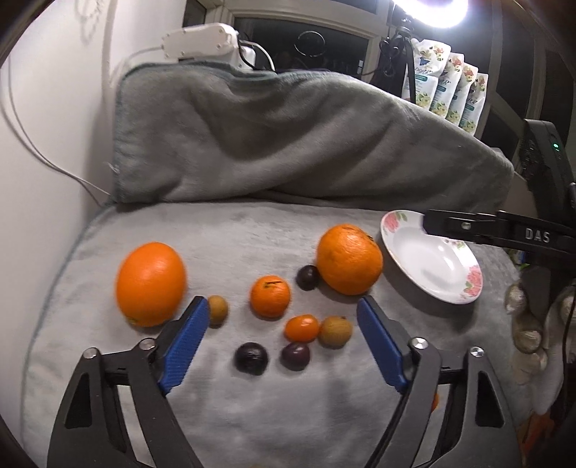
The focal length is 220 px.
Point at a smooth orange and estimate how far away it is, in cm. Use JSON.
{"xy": [150, 284], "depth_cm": 14.2}
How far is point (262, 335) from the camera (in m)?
0.176
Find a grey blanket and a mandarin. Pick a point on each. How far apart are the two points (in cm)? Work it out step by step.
Grey blanket: pixel (251, 237), depth ≈ 26.2 cm
Mandarin: pixel (270, 295), depth ≈ 17.7 cm
Difference across the image ≈ 5.6 cm
Depth difference = 26.2 - 17.7 = 8.5 cm
Total distance = √(difference across the image² + depth difference²) = √(5.6² + 8.5²) = 10.2 cm
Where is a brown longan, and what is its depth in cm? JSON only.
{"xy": [335, 332], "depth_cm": 16.4}
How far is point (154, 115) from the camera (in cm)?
22.6
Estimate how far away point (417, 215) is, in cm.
31.2
